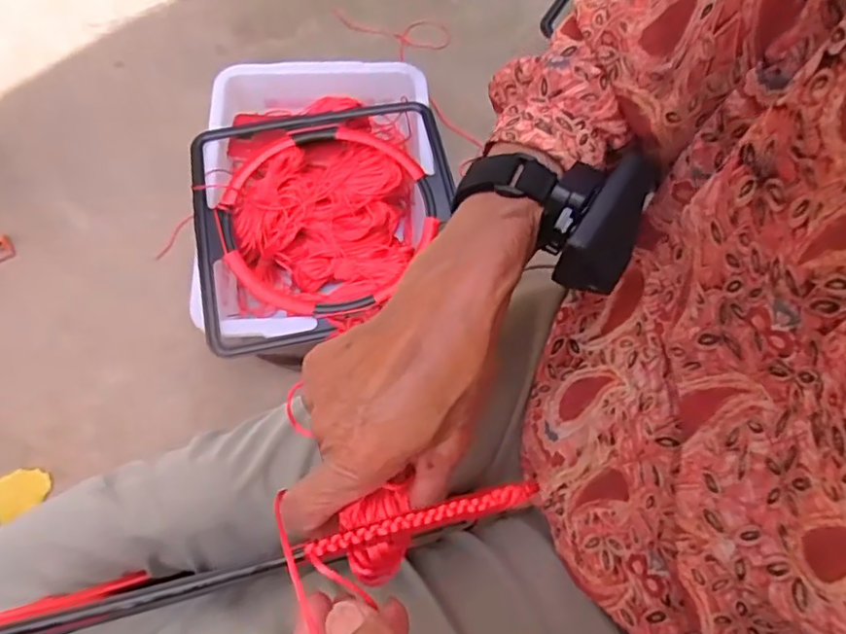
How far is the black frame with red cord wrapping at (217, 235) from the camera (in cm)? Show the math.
Endpoints: (192, 216), (447, 216)
True span ≈ 33.2 cm
Apparent span = 447 - 192 = 255 px
Focal length ≈ 600 px
Depth = focal length × true span / apparent span = 600 × 33.2 / 255 = 78.1 cm
